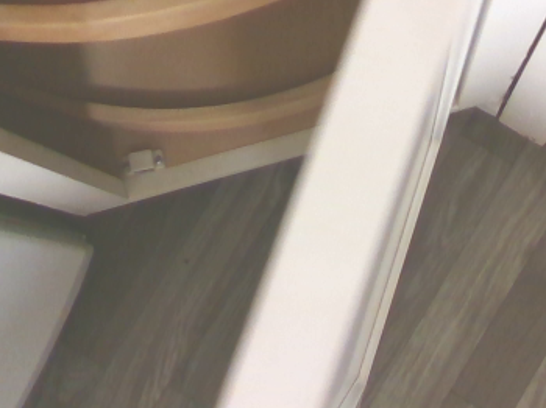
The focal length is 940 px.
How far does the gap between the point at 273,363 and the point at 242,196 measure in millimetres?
827

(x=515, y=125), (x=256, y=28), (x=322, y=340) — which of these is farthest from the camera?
(x=515, y=125)

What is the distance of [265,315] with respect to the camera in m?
0.203

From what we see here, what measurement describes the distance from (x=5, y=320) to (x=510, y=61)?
1.587 feet

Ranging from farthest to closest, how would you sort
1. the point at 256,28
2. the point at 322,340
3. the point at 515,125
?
the point at 515,125 → the point at 256,28 → the point at 322,340

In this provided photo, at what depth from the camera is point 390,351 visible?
99.8cm

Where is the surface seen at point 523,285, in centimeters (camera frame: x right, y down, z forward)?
(26.5, 8.7, 98.6)

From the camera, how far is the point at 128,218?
1.040 m

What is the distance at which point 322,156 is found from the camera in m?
0.206

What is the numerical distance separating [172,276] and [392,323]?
242mm

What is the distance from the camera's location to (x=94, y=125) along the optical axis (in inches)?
35.93

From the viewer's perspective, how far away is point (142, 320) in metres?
1.031

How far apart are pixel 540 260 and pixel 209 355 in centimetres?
36.7

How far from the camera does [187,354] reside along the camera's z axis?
102.3 cm

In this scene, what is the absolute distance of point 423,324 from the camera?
39.20 inches

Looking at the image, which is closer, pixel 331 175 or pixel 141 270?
pixel 331 175

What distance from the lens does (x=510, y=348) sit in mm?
983

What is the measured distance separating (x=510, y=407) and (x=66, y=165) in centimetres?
52.0

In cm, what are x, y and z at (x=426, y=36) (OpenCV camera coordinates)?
(3.4, -3.7, 20.7)

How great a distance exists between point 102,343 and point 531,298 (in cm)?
46.1

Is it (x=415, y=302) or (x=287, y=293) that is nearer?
(x=287, y=293)

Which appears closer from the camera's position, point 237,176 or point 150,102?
point 150,102

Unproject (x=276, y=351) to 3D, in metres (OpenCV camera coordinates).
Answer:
(0.001, 0.032, 0.202)
